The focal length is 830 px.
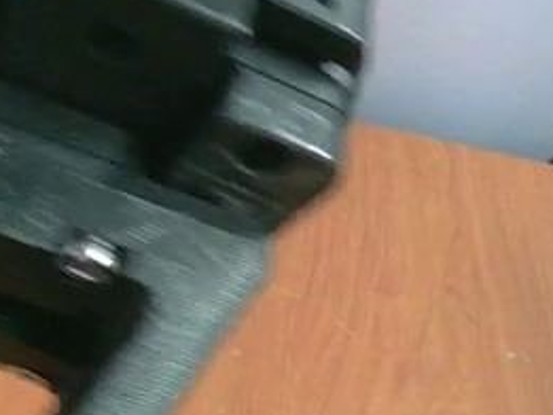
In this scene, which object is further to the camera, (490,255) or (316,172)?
(490,255)

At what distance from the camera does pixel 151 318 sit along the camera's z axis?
108mm

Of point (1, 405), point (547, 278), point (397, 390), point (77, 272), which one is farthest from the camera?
point (547, 278)

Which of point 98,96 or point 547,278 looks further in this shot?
point 547,278

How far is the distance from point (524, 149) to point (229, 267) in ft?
2.156

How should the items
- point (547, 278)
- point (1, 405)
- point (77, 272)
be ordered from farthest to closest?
1. point (547, 278)
2. point (1, 405)
3. point (77, 272)

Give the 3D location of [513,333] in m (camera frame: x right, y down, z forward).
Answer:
(0.139, 0.075, 0.514)

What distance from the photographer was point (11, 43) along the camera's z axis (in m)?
0.102

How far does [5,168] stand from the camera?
0.103 m

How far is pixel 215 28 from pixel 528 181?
58.8 centimetres

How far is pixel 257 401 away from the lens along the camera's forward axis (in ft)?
1.392

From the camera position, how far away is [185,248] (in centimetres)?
11.3

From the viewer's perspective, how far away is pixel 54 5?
0.097 m

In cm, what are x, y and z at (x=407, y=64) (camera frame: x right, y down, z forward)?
(10.3, -11.4, 69.6)

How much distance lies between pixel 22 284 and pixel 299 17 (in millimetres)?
51

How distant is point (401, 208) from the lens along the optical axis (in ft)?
1.932

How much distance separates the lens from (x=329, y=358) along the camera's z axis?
460 mm

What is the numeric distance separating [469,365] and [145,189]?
1.317 ft

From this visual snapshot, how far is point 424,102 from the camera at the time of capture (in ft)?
2.340

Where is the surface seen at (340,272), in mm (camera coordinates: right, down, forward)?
(37, 40, 520)

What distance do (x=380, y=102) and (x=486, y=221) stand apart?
0.163 meters

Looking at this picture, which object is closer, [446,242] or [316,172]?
[316,172]

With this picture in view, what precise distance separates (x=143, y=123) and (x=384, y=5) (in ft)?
1.916
